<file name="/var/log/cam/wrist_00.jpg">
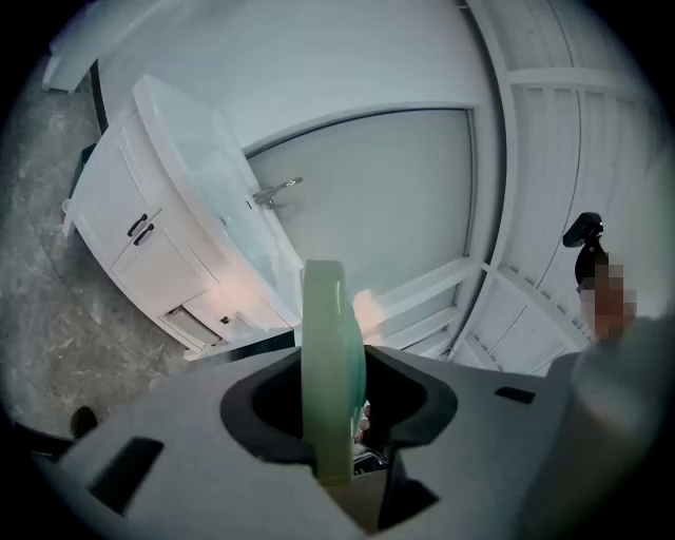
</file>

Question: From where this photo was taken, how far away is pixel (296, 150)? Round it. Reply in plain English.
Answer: The camera is 0.78 m from pixel (296, 150).

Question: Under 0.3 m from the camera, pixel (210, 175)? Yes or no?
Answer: no

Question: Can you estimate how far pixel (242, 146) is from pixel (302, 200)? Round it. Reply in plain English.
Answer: The distance is about 0.46 m.

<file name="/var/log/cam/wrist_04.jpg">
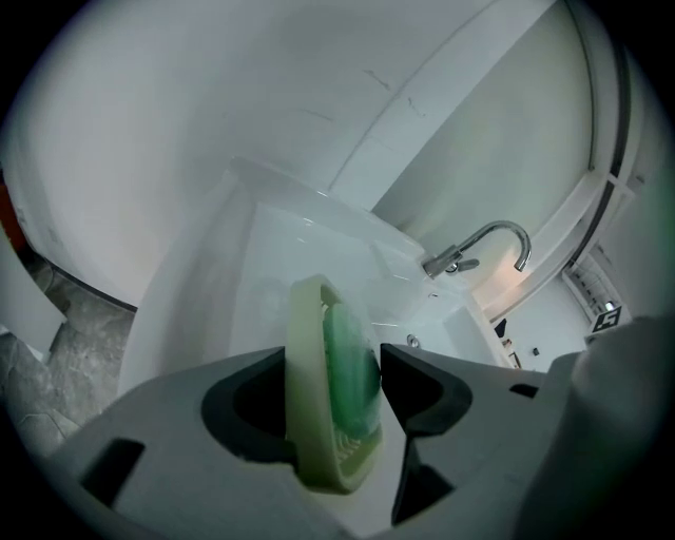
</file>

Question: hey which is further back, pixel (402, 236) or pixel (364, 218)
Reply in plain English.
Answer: Pixel (402, 236) is deeper.

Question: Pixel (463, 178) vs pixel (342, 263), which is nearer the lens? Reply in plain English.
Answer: Pixel (342, 263), I think.

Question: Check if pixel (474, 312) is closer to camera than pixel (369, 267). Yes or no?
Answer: no

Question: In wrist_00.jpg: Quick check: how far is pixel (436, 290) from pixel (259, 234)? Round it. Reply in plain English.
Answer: About 1.77 m apart.

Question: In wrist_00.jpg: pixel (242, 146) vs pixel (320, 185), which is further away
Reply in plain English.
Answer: Pixel (320, 185), it's more distant.

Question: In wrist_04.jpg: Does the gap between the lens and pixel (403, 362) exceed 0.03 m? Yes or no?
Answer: yes

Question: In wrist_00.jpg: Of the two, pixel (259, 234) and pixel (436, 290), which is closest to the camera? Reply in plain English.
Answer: Pixel (259, 234), by the look of it.

